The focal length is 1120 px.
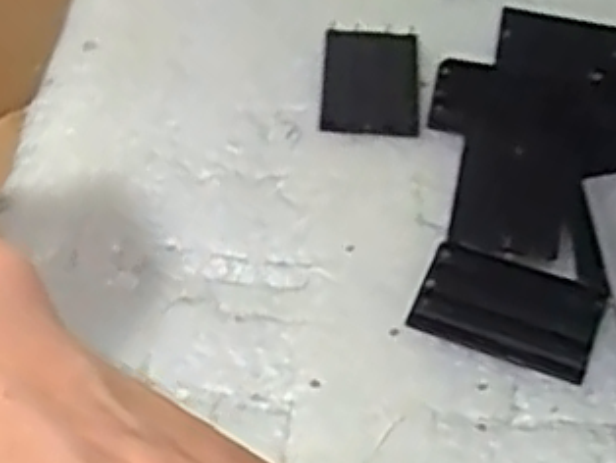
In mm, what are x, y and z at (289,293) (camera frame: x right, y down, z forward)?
(-6, 19, 352)

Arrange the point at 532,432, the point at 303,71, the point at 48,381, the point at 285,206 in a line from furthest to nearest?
the point at 303,71 → the point at 285,206 → the point at 532,432 → the point at 48,381

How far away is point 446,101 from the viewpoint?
16.05 inches

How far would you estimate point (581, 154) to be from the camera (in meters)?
0.372

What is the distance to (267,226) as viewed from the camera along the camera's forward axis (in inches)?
14.48

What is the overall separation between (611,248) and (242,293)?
11.6 cm

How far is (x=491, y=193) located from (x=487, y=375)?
6.9cm

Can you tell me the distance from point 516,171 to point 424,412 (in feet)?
0.318

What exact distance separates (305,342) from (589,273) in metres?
0.093

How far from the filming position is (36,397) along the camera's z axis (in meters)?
0.239

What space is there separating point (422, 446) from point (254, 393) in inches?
2.01

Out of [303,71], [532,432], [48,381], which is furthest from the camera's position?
[303,71]

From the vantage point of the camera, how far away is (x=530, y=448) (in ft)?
1.048

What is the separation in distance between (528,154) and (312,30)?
0.104 meters

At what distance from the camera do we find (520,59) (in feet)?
1.367

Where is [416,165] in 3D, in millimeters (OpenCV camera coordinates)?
(38, -23, 389)

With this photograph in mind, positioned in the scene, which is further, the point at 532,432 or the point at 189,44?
the point at 189,44

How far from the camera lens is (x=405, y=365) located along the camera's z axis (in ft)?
1.101

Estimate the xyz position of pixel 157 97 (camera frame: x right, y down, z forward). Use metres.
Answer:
(-0.054, -0.048, 0.406)

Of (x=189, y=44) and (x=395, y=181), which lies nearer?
(x=395, y=181)

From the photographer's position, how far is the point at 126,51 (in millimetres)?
422

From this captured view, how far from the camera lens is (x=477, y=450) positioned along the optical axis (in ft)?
1.043
